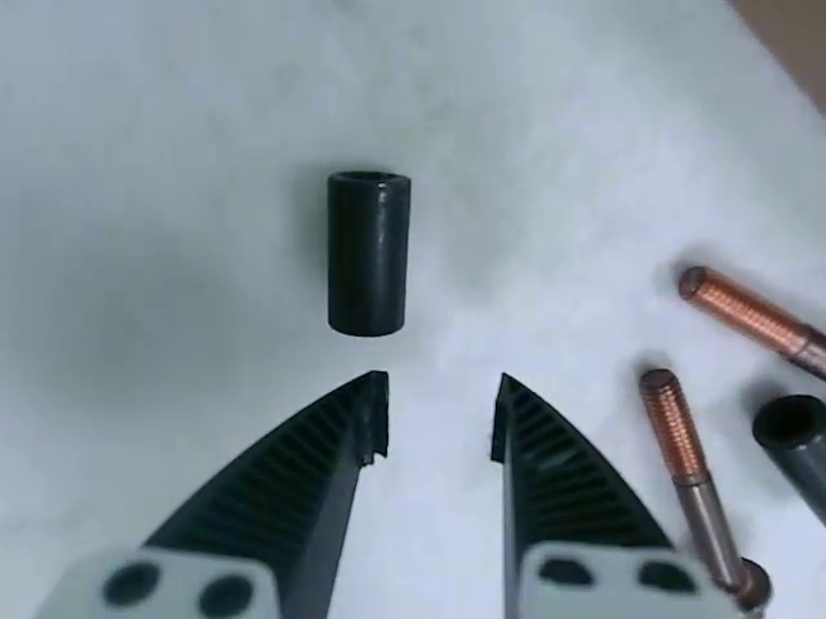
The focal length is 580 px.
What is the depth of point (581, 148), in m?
0.129
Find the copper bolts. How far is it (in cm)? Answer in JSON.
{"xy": [678, 432], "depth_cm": 14.3}
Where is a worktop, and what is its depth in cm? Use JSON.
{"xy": [143, 116], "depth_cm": 12.7}
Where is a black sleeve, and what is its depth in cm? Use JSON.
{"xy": [368, 252], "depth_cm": 12.0}
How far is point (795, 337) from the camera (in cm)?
13.3
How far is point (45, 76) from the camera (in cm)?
12.5
